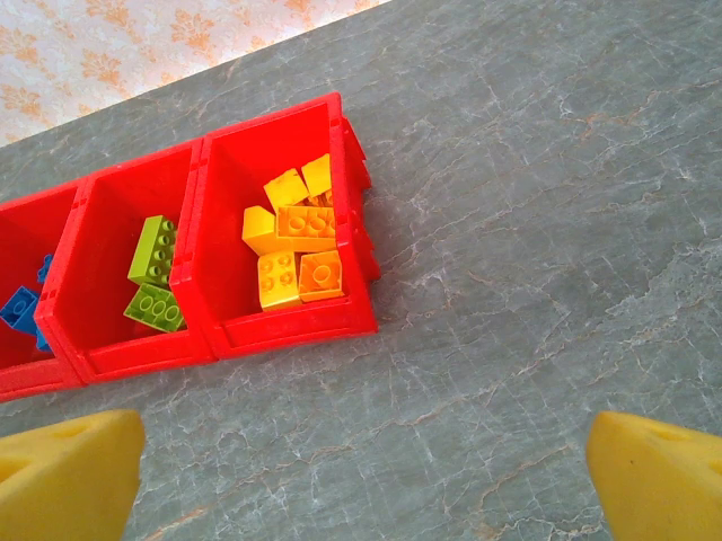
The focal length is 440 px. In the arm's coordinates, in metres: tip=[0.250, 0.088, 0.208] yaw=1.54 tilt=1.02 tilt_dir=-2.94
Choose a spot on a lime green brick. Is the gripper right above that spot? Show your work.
Lime green brick: at (153, 250)
Spot straight below the gripper: (484, 487)
Offset right in the picture ~ -0.254 m
Offset up in the picture ~ 0.188 m
Picture right, in the arm's axes = (cos(yaw), sin(yaw)) = (cos(1.54), sin(1.54)) = (0.031, 1.000)
Picture up, in the arm's axes = (-sin(yaw), cos(yaw)) = (-1.000, 0.031)
Move = offset right * picture right + offset up * picture up = -0.254 * (0.031, 1.000) + 0.188 * (-1.000, 0.031) = (-0.196, -0.248) m
New position = tip + move = (0.250, 0.088) + (-0.196, -0.248) = (0.054, -0.160) m
Distance to move = sqrt((-0.196)**2 + (-0.248)**2) = 0.316 m
Lined up (within 0.02 m)? 0.316 >= 0.02, so no
